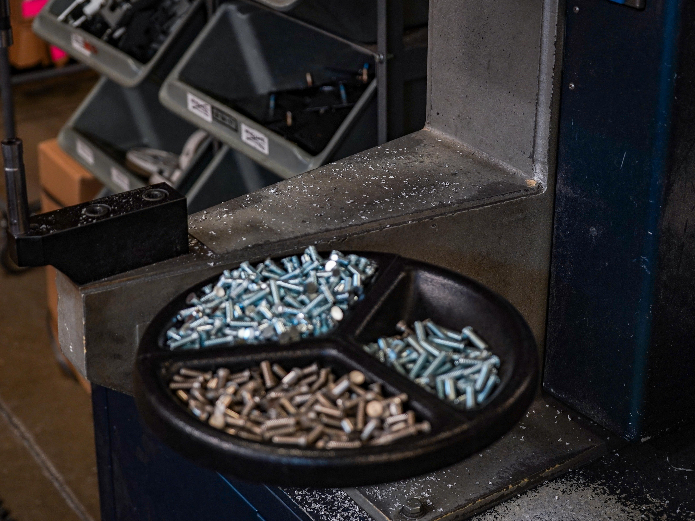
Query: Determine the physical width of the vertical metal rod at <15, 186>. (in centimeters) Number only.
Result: 2.0
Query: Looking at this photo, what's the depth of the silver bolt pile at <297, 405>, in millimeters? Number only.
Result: 1237
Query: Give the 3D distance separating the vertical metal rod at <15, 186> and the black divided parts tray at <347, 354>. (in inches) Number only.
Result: 14.0
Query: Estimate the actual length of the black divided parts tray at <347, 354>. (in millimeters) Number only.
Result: 346
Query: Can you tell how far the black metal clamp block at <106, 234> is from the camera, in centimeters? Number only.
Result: 138.9
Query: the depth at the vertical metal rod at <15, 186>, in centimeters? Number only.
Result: 133.4
